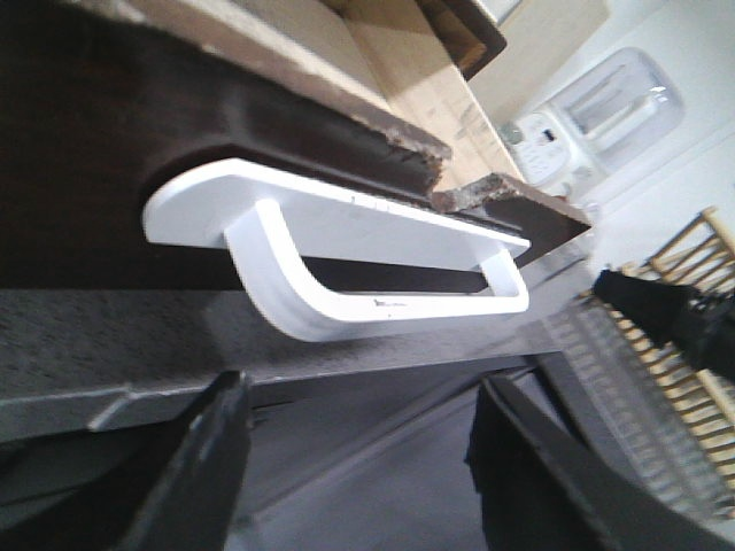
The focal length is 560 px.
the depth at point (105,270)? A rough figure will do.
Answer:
I'd say 134mm.
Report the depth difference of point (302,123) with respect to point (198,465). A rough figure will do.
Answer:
It's 38mm deeper.
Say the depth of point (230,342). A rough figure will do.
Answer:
Somewhere near 316mm.
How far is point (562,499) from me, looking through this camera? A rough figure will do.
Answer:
Point (562,499) sits about 74mm away.
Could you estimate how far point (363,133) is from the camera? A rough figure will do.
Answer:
Maybe 130mm.
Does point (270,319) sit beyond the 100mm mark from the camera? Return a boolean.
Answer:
true
